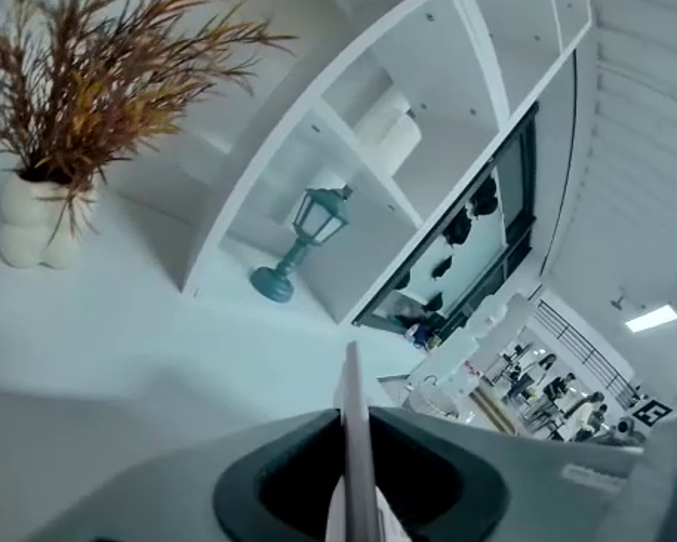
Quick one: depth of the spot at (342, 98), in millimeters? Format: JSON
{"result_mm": 486}

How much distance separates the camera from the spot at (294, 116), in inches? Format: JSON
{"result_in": 7.8}

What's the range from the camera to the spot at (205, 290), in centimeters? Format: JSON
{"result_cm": 25.8}

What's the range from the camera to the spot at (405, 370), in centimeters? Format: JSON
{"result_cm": 214.0}

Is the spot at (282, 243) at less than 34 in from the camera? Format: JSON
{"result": true}

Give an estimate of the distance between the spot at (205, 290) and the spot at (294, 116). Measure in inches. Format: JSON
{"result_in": 8.7}

